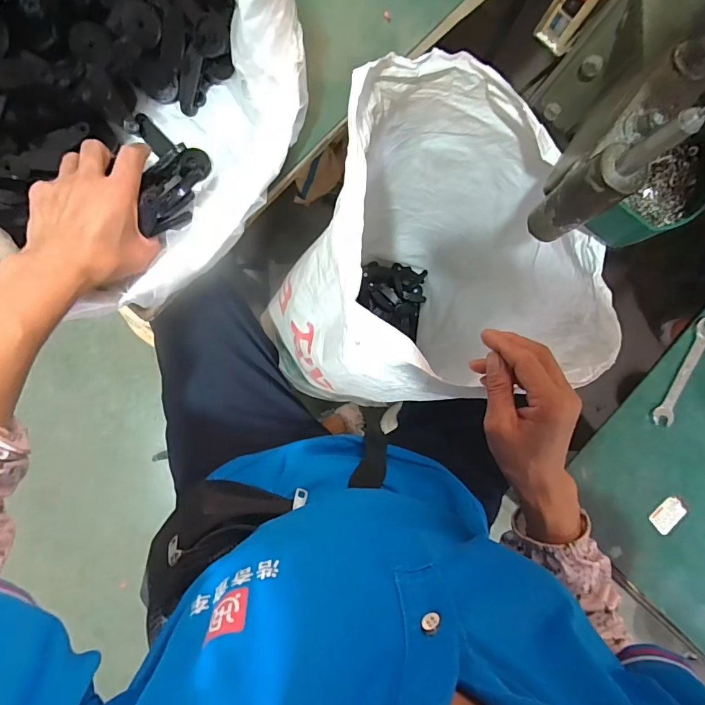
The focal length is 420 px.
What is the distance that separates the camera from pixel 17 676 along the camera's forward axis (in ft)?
0.610

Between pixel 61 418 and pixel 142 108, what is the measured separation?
108.5cm

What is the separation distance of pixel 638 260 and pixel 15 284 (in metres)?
1.805

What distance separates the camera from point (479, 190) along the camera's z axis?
64.6cm

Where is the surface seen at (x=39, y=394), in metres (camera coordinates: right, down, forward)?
(-0.893, 0.120, 1.218)

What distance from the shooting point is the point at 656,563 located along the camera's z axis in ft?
1.610

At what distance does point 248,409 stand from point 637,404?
1.601ft

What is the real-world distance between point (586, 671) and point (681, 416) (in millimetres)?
431

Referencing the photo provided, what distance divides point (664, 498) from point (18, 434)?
2.209 feet

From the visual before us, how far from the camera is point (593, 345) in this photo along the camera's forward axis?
438mm

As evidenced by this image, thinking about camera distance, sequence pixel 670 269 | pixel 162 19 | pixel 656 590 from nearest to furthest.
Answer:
1. pixel 162 19
2. pixel 656 590
3. pixel 670 269

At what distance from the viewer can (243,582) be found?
23.0 cm

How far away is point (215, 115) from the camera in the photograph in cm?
43.7

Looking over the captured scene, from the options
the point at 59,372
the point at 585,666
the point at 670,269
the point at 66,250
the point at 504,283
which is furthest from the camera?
the point at 670,269

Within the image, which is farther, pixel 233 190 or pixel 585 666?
pixel 233 190

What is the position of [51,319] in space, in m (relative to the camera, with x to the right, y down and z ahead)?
(-0.221, -0.024, 0.313)

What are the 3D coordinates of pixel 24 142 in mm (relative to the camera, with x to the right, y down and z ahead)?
(-292, -186, 385)

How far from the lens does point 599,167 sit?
0.301 meters

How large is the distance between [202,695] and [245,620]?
3.5 cm

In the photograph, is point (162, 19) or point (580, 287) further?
point (580, 287)

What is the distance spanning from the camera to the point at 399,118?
518 millimetres

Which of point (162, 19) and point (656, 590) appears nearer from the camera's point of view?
point (162, 19)

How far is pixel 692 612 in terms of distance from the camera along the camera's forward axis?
1.574 feet
